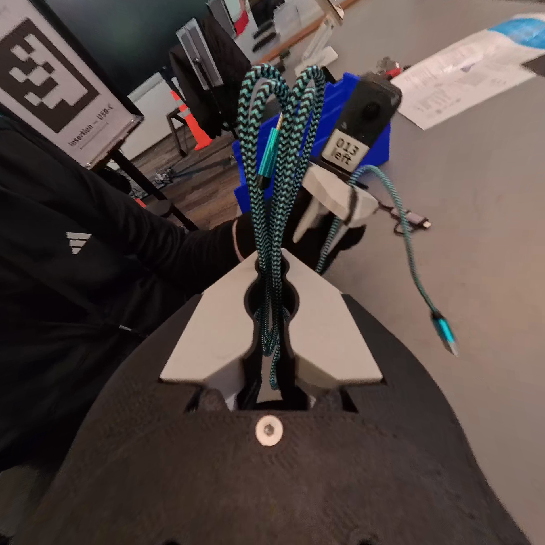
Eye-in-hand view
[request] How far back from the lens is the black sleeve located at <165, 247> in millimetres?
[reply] Approx. 426 millimetres
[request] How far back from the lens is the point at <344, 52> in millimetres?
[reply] Approx. 881 millimetres
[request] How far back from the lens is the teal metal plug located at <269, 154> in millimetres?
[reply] Approx. 88 millimetres
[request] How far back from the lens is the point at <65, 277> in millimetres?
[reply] Approx. 291 millimetres
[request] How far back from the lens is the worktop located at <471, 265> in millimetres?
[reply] Approx. 259 millimetres
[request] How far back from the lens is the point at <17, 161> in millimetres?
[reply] Approx. 294 millimetres
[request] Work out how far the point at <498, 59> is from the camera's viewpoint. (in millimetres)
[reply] Approx. 429 millimetres
